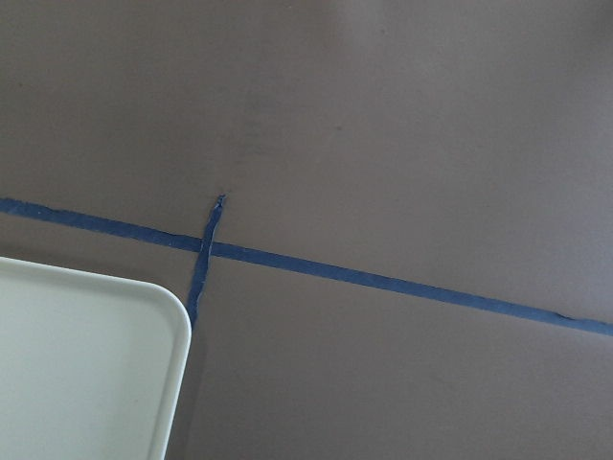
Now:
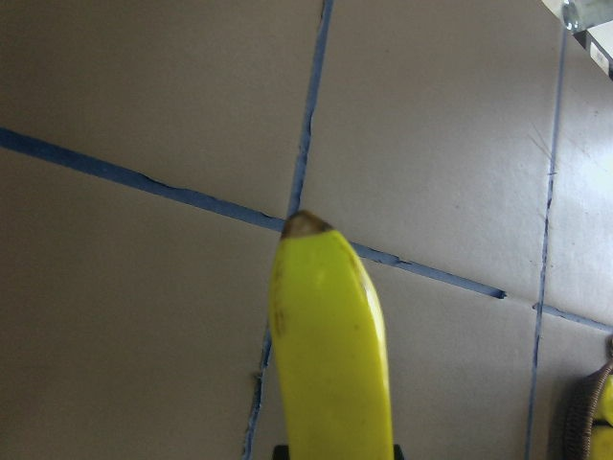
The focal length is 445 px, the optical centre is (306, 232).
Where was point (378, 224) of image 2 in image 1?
out of view
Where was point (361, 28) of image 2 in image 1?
out of view
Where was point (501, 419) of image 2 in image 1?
out of view
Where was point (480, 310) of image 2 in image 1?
out of view
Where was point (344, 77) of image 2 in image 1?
out of view
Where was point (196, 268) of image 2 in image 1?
[600, 382]
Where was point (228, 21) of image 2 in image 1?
[597, 178]
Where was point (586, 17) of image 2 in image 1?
out of view
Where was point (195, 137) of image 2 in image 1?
[587, 276]
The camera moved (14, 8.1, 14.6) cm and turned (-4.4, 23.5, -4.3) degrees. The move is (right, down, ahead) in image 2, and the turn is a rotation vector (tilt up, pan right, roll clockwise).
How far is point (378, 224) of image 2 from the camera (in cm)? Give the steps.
In image 1: out of view, so can't triangulate
Depth by eye: about 39.9 cm
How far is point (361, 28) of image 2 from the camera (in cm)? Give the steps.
In image 1: out of view, so can't triangulate
Depth by eye: about 39.2 cm
